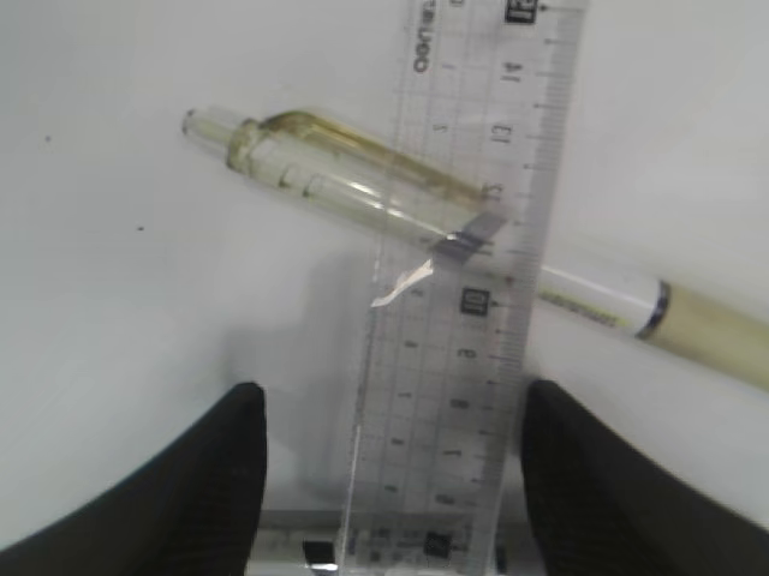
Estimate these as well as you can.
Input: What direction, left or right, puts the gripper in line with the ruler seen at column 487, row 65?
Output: Right
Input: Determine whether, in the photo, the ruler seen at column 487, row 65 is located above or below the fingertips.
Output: Above
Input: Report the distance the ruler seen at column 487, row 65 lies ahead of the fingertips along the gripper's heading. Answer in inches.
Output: Around 0.6 in
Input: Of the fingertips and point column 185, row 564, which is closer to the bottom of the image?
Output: Point column 185, row 564
